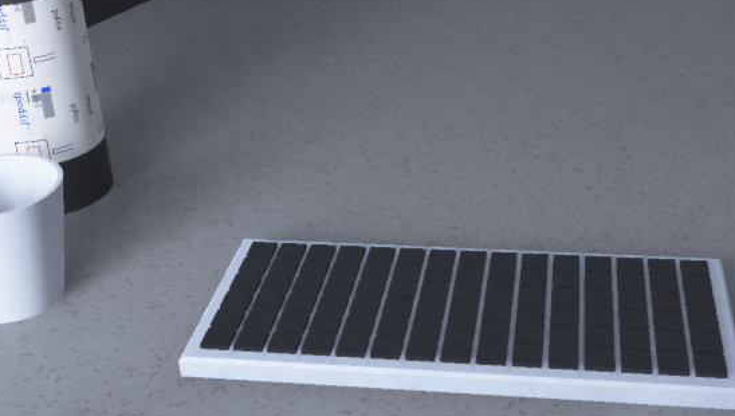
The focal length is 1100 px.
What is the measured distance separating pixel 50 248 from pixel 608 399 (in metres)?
0.335

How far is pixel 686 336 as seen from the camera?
598 millimetres

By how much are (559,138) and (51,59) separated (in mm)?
380

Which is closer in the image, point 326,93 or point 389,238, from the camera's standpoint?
point 389,238

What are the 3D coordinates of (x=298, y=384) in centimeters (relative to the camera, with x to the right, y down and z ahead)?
(-3.7, 9.6, 60.4)

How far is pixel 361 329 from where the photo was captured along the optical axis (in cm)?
61.6

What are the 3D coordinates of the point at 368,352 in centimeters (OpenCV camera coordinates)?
(0.0, 7.8, 60.2)

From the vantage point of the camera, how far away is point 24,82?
0.738 m

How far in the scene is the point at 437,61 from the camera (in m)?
1.012

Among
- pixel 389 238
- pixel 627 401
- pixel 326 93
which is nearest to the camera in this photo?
pixel 627 401

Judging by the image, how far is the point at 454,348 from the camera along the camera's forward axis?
23.46 inches

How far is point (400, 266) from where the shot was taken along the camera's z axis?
26.45 inches

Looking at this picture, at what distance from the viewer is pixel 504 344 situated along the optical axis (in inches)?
23.48

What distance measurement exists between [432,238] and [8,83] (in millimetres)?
298

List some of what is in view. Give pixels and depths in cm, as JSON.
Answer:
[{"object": "keyboard", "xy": [474, 324], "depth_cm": 61.4}]

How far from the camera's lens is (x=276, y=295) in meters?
0.651

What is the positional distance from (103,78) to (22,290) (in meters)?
0.391

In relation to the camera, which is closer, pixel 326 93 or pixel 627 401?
pixel 627 401
